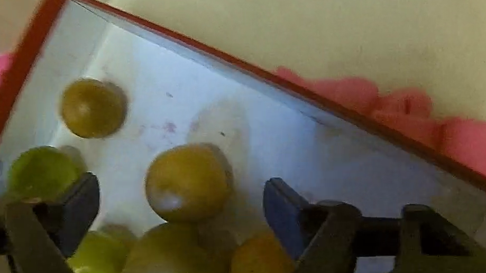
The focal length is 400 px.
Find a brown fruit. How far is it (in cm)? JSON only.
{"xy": [188, 187], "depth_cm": 19.5}
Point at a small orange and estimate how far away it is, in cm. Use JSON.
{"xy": [262, 265], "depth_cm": 16.5}
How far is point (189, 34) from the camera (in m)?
0.34
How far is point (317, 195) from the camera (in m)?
0.19
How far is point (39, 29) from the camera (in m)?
0.28
